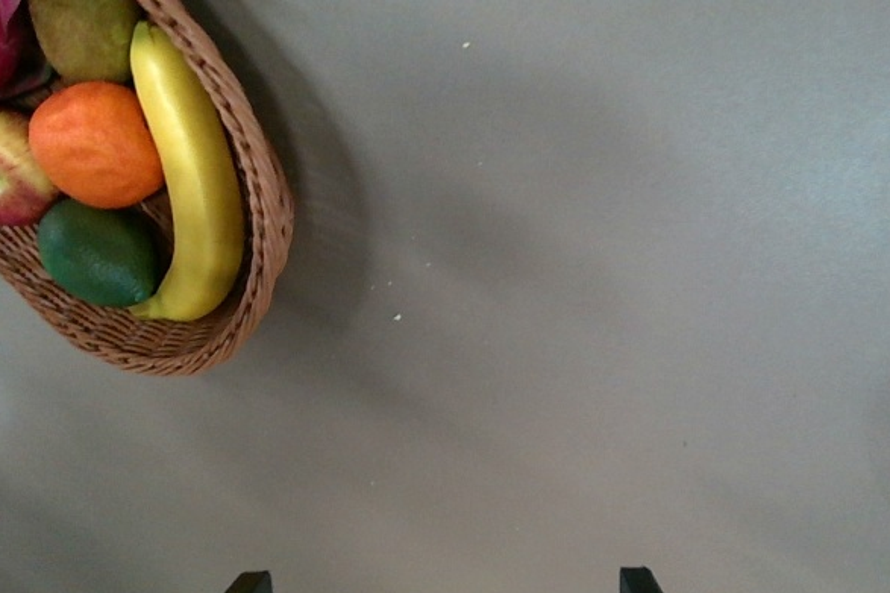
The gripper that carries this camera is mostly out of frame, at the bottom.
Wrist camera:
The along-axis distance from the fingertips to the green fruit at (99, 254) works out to 23.2 centimeters.
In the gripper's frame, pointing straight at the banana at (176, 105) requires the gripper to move up.
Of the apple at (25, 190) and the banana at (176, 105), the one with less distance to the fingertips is the banana.
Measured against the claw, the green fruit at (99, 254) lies left.
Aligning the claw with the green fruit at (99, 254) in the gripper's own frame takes 23.9 centimeters left and 10.7 centimeters up.
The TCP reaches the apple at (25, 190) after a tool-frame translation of 28.2 centimeters left, 14.7 centimeters up and 22.9 centimeters forward.
